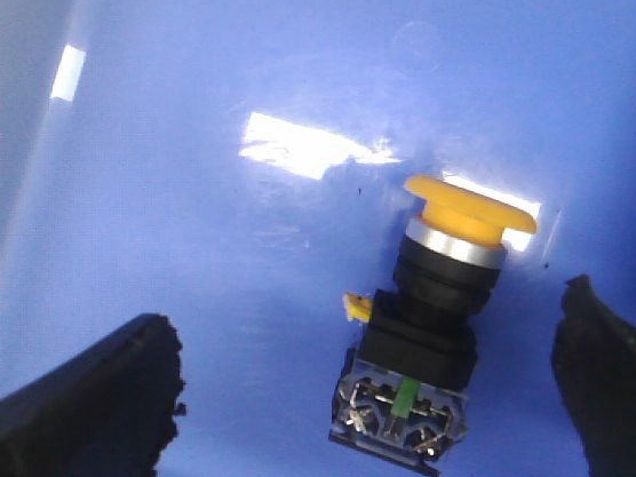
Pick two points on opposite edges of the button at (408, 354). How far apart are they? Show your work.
Physical span ≈ 8.1 cm
Opposite edges: (373, 456), (465, 191)
Span in pixels = √((465 − 373)² + (456 − 191)²) = 281 px
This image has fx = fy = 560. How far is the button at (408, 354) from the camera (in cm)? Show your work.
Distance = focal length × physical span / span in pixels = 560 × 8.1 / 281 = 16.1 cm
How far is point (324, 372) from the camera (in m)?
0.188
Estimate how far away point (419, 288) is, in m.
0.164
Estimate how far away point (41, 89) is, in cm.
18.2
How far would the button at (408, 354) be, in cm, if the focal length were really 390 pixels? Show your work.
Distance = focal length × physical span / span in pixels = 390 × 8.1 / 281 = 11.2 cm
